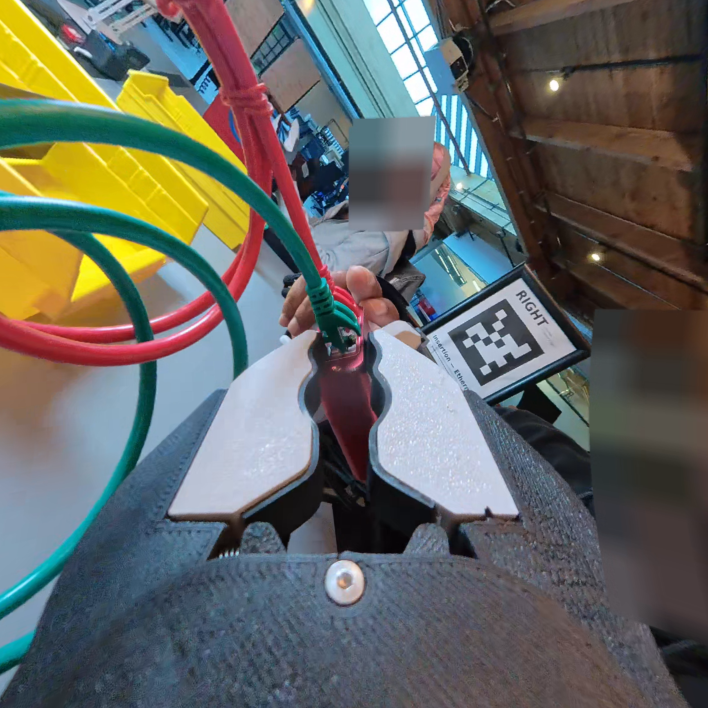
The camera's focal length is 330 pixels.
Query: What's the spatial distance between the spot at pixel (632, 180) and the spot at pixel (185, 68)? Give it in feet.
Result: around 17.6 ft
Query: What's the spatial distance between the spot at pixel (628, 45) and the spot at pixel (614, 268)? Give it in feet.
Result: around 9.4 ft
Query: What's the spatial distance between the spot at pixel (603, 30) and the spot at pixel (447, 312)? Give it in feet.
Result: around 13.0 ft
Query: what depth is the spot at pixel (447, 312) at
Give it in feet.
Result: around 2.7 ft
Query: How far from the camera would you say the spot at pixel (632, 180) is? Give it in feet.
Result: around 12.2 ft
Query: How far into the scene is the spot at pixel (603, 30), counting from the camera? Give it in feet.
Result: around 9.7 ft
